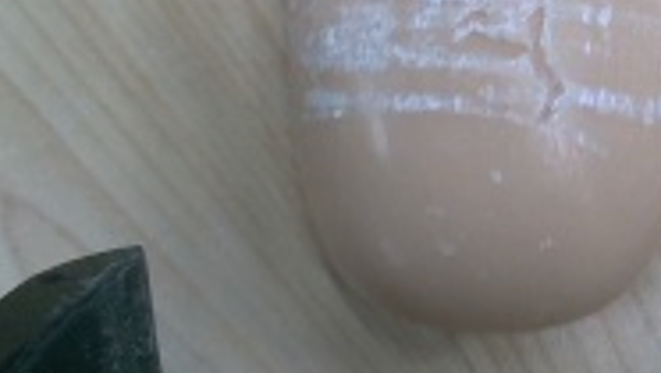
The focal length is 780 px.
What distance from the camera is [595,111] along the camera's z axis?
0.300ft

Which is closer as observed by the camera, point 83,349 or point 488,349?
point 83,349

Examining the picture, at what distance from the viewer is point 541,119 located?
0.092 m

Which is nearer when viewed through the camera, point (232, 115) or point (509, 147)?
point (509, 147)

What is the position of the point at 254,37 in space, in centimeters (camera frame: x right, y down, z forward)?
(-1.0, -2.1, 11.7)

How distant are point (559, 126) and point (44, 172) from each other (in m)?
0.076

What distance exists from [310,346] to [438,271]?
31 mm

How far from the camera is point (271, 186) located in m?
0.119

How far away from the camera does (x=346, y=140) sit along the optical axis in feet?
0.325

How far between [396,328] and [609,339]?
0.035 m

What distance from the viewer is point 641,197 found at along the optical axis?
0.094 metres

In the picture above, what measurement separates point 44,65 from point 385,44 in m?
0.054

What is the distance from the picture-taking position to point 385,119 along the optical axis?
0.096 meters

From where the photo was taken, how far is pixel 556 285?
9.8 cm

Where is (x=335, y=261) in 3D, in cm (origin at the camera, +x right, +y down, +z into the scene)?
(0.1, 1.1, 10.9)

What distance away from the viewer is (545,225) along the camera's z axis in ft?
0.309

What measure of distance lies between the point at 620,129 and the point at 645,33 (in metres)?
0.012

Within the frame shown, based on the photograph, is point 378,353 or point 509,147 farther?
point 378,353

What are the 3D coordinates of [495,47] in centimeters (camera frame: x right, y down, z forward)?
(2.0, -1.7, 9.2)

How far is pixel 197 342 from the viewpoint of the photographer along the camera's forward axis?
4.85 inches
